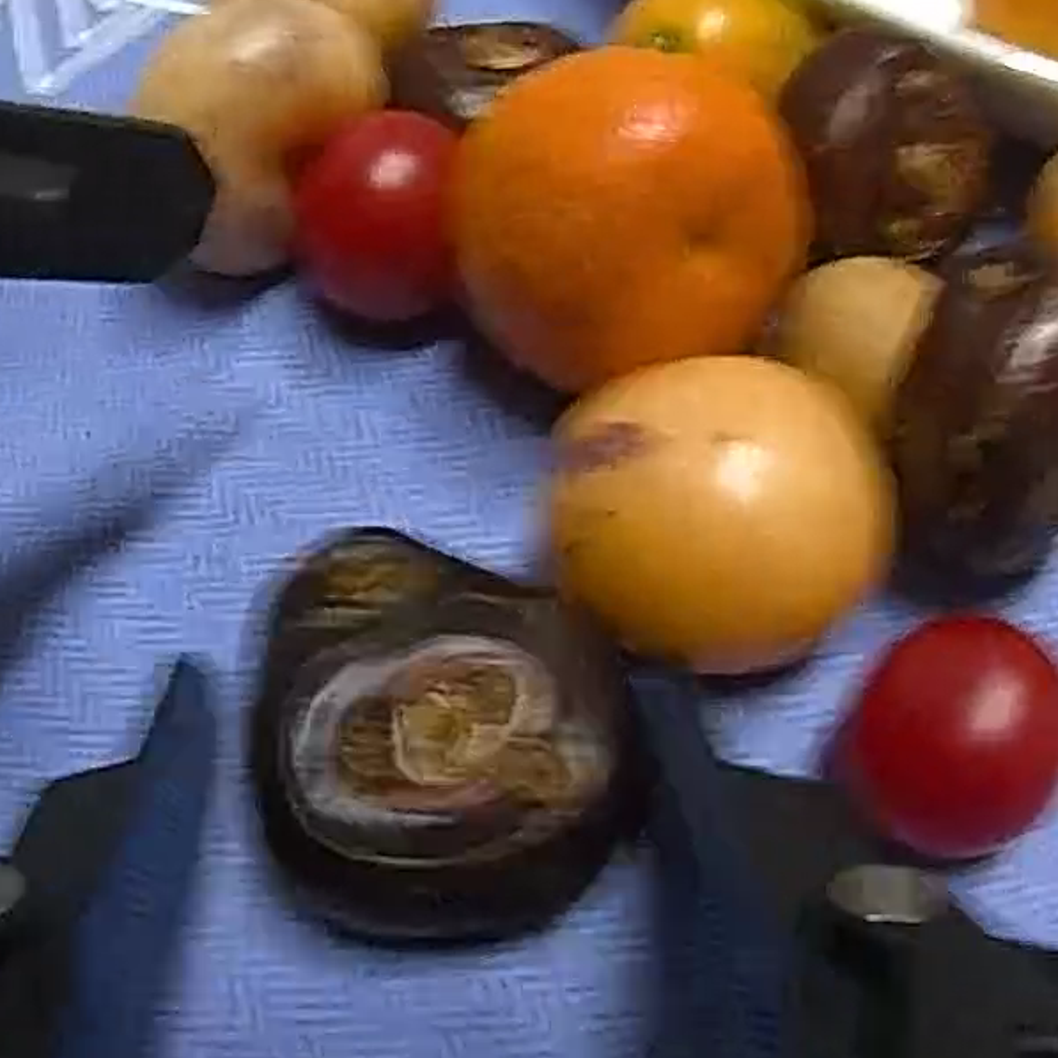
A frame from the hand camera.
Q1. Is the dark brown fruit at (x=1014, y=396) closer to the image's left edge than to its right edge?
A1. No

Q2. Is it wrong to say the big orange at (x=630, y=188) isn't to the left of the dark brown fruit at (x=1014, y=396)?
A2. Yes

